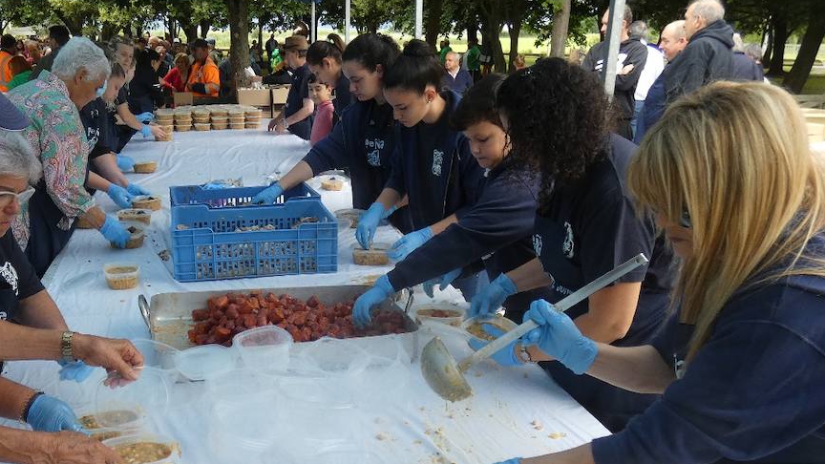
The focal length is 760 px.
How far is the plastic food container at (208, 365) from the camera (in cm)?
230.7
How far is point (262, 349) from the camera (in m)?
2.291
